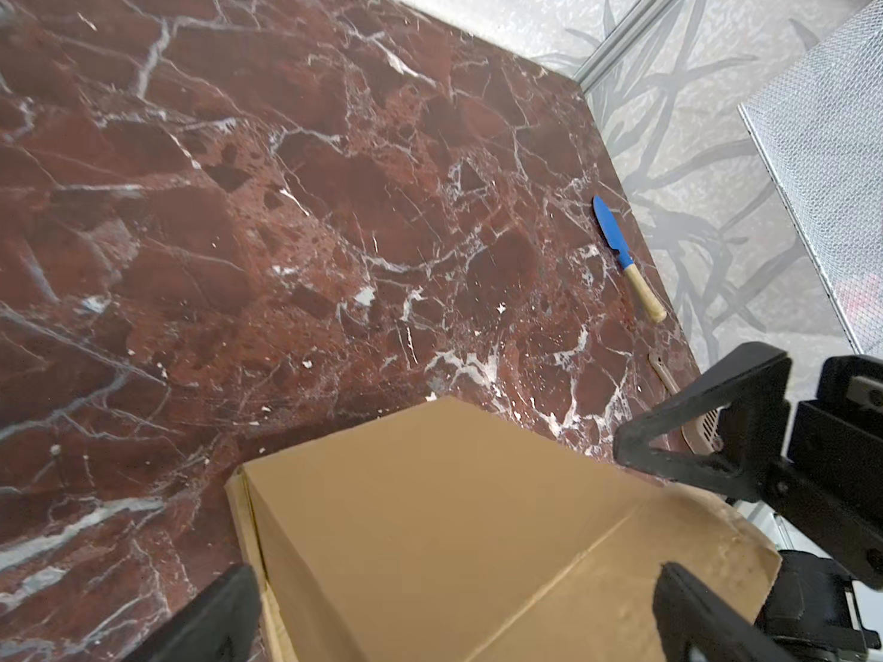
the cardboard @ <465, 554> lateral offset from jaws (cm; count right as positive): 0.4
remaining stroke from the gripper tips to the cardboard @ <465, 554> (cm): 4.3
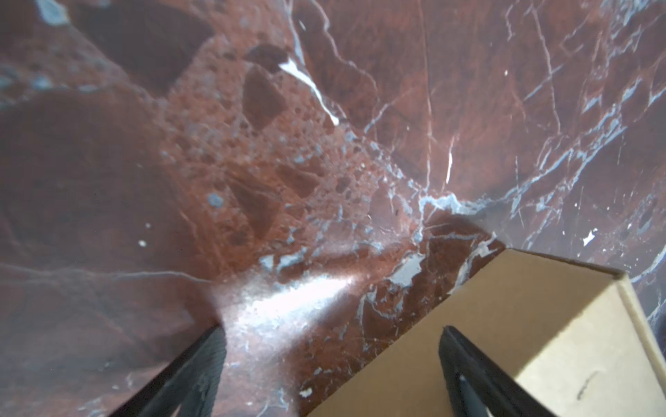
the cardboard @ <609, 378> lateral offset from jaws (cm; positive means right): 12.0
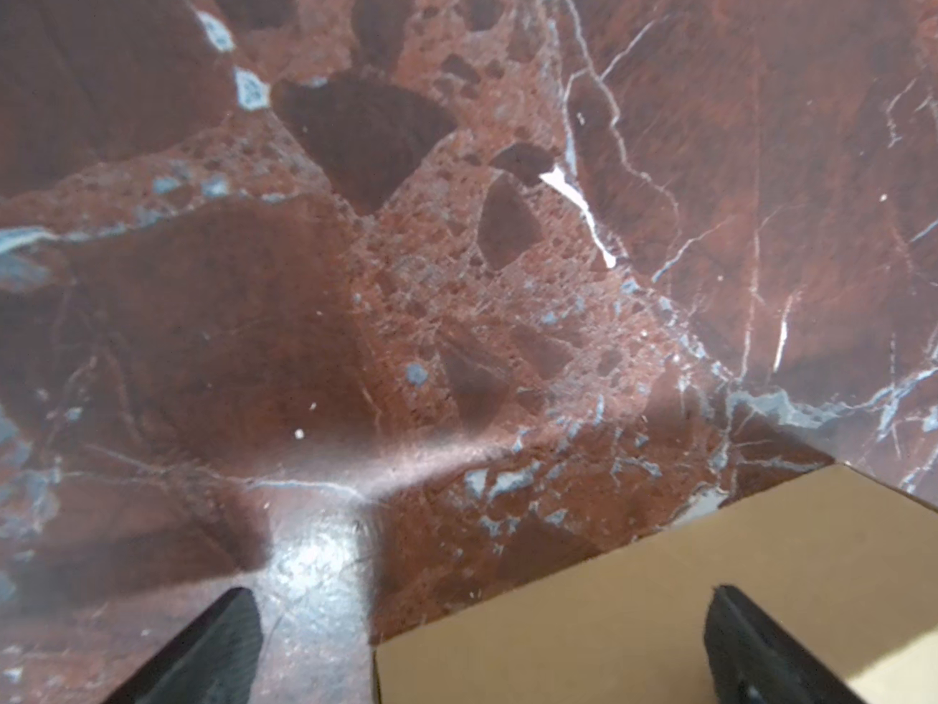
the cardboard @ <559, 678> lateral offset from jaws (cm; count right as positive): 1.7
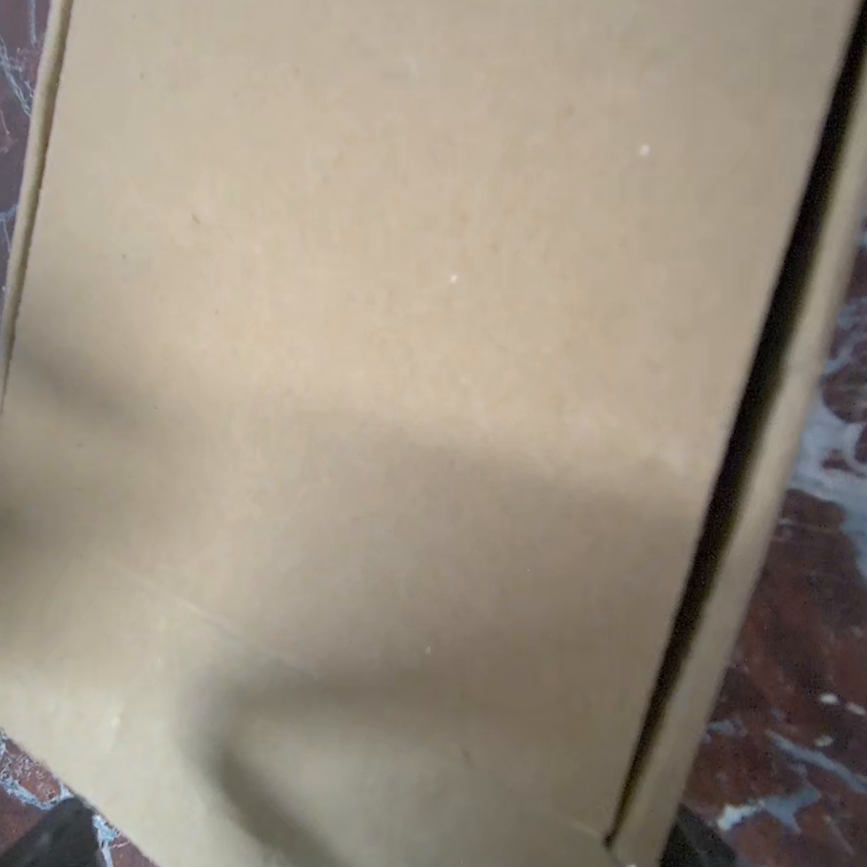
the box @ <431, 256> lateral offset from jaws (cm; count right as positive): 1.1
